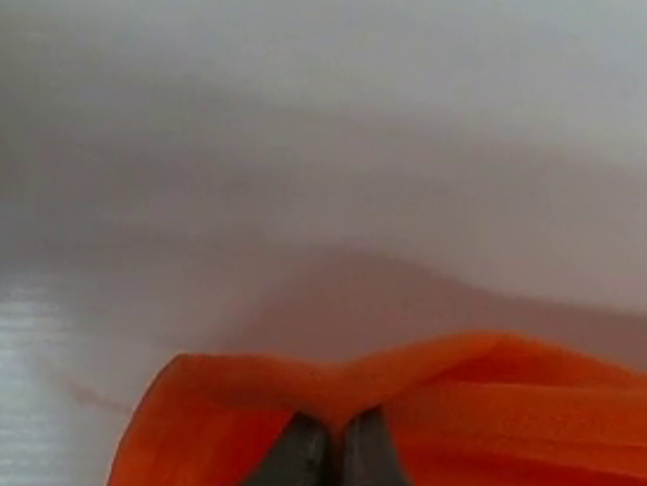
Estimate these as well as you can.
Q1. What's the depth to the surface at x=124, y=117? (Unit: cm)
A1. 21.6 centimetres.

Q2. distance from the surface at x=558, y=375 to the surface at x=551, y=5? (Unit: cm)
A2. 9.2 centimetres.

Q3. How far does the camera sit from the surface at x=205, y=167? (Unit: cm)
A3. 22.0 centimetres.

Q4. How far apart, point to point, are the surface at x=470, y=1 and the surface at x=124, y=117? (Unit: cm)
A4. 8.8 centimetres.

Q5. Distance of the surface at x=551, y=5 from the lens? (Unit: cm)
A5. 23.4 centimetres.

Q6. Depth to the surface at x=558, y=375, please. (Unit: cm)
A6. 21.8 centimetres.

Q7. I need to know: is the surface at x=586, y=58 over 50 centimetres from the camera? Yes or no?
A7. No.

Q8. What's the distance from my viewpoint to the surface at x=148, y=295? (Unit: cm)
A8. 21.9 centimetres.

